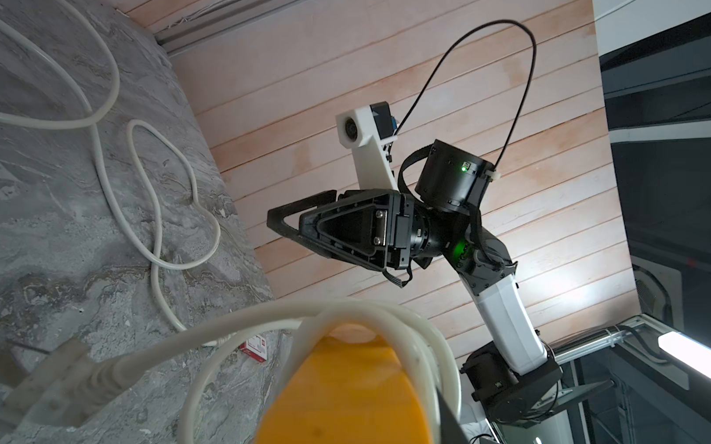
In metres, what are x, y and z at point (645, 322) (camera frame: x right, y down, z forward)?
(0.796, 0.256, 0.764)

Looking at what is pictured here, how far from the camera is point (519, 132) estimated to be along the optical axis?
717 millimetres

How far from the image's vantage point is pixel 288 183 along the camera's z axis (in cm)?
71.1

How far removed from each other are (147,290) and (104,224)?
80 millimetres

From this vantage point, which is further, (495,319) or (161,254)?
(161,254)

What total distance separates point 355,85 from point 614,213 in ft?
2.462

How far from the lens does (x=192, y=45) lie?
637 mm

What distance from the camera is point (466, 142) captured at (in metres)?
0.715

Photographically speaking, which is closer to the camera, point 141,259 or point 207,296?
point 141,259

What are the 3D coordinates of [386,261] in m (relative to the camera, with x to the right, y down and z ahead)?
(0.028, 0.034, 0.265)

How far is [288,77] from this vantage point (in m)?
0.663

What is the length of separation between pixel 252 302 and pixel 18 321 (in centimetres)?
36.0

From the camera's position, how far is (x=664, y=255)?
1938 mm

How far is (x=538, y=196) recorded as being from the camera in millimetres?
752

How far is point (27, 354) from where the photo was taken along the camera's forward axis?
0.724 feet

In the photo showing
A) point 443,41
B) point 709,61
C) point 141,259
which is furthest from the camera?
point 709,61

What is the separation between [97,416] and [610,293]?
1081 millimetres

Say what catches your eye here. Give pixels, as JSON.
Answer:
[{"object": "strip", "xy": [412, 357]}, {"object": "plug", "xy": [59, 385]}]
